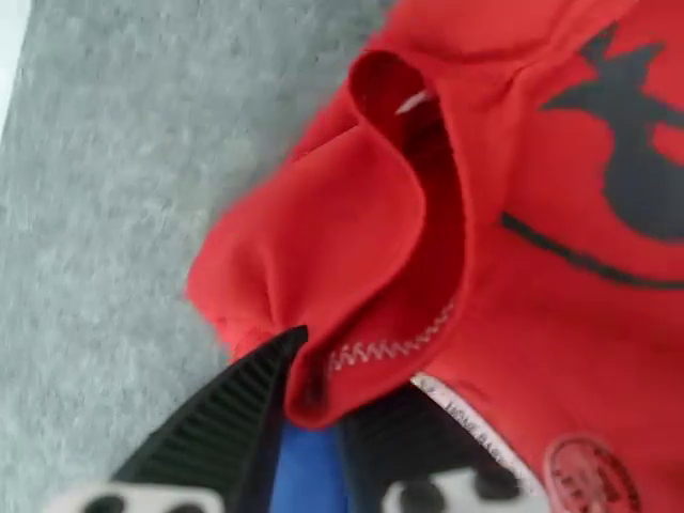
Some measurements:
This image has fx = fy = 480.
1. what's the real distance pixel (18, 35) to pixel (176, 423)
0.228 m.
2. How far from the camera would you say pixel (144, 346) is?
0.224 m.
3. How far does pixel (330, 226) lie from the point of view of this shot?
0.155 m.
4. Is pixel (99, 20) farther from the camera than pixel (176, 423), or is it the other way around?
Pixel (99, 20).
